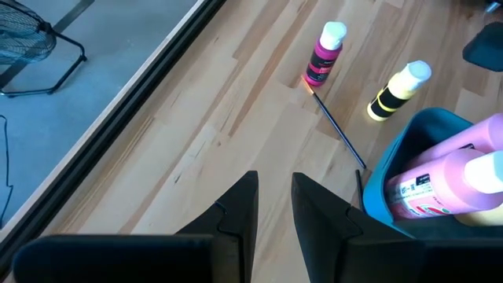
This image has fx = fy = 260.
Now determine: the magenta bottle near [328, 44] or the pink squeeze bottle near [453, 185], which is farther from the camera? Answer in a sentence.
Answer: Of the magenta bottle near [328, 44] and the pink squeeze bottle near [453, 185], the camera is farther from the magenta bottle.
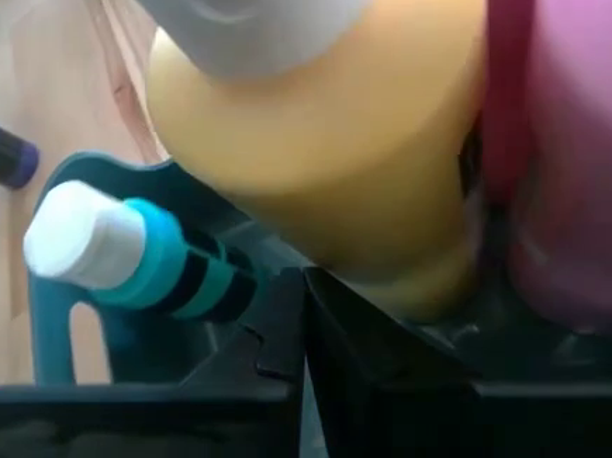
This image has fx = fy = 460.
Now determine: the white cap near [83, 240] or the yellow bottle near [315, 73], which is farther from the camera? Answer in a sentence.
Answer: Of the white cap near [83, 240] and the yellow bottle near [315, 73], the camera is farther from the white cap.
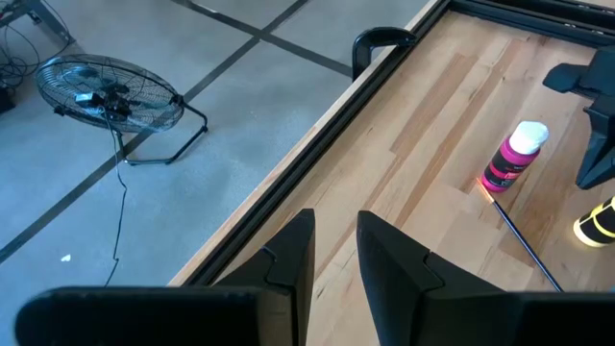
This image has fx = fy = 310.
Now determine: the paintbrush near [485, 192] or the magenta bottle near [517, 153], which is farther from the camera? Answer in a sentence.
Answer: Of the paintbrush near [485, 192] and the magenta bottle near [517, 153], the camera is farther from the paintbrush.
